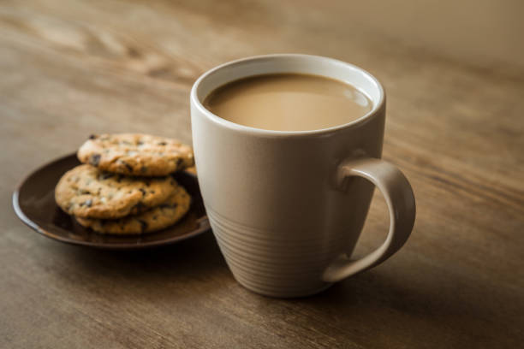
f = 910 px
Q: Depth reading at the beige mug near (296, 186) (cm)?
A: 43.5
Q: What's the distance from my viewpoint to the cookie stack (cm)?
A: 50.3
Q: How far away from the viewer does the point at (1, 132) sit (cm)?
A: 62.7
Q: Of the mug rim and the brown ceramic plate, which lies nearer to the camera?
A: mug rim
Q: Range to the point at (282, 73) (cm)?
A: 49.8
